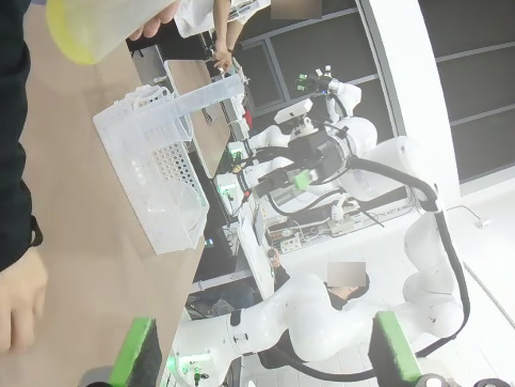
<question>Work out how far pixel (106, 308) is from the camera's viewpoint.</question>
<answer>about 0.46 meters</answer>
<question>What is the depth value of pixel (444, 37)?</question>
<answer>about 4.13 meters</answer>
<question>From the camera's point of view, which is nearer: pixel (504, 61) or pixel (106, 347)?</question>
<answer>pixel (106, 347)</answer>
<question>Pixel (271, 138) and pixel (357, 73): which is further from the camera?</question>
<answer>pixel (357, 73)</answer>
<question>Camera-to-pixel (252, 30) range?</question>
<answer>about 4.36 meters</answer>
